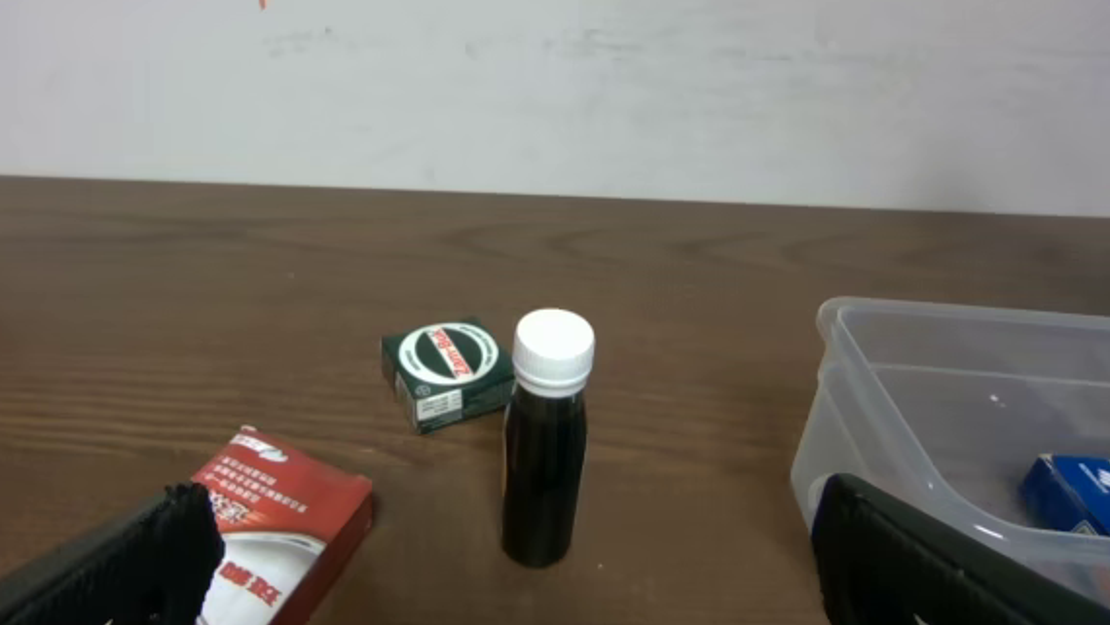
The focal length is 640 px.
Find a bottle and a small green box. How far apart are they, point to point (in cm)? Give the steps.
Bottle: pixel (555, 341), depth ≈ 23.0 cm
Small green box: pixel (446, 363), depth ≈ 35.1 cm
Difference across the image ≈ 5.4 cm
Depth difference = 35.1 - 23.0 = 12.1 cm
Total distance = √(difference across the image² + depth difference²) = √(5.4² + 12.1²) = 13.3 cm
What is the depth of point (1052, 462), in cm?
29.3
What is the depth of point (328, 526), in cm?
25.1
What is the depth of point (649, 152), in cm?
59.8
